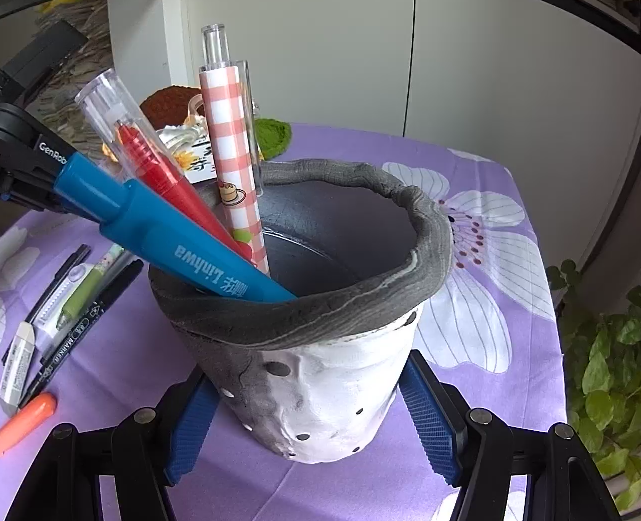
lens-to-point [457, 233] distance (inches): 9.3
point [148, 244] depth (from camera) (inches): 1.9
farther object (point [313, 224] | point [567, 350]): point [567, 350]
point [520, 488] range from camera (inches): 3.6
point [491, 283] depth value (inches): 7.6
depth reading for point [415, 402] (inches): 3.6
